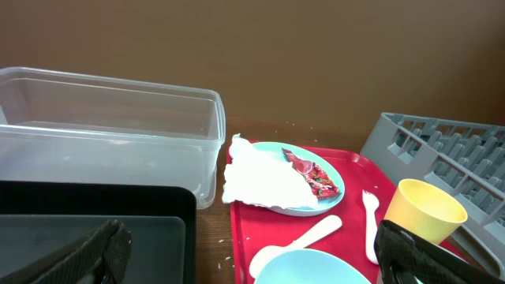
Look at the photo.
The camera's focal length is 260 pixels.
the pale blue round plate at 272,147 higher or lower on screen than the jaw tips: Higher.
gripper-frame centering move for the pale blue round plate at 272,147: Right 3.7 centimetres and down 15.0 centimetres.
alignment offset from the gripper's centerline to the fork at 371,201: Right 18.9 centimetres and down 19.1 centimetres.
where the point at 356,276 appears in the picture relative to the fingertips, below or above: Below.
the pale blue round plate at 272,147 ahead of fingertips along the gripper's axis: 36.5 centimetres.
